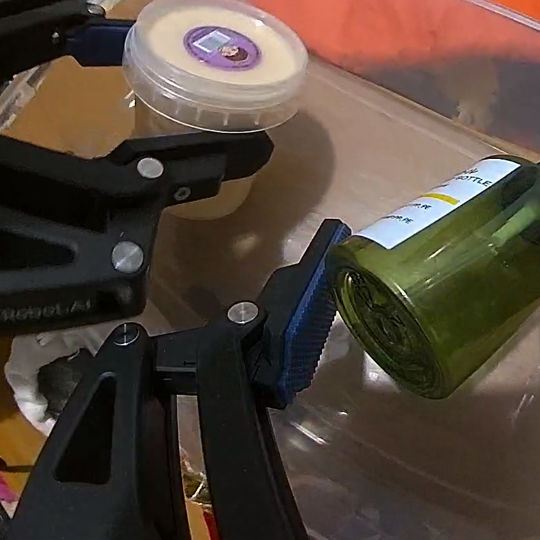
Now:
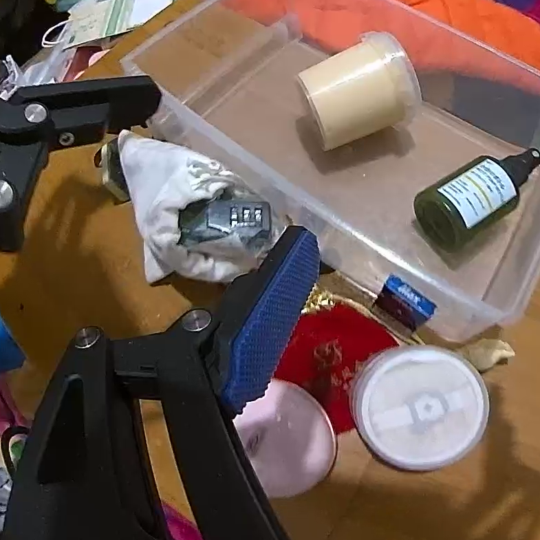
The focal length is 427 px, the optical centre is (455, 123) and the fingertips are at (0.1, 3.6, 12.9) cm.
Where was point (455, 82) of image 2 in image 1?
[498, 71]
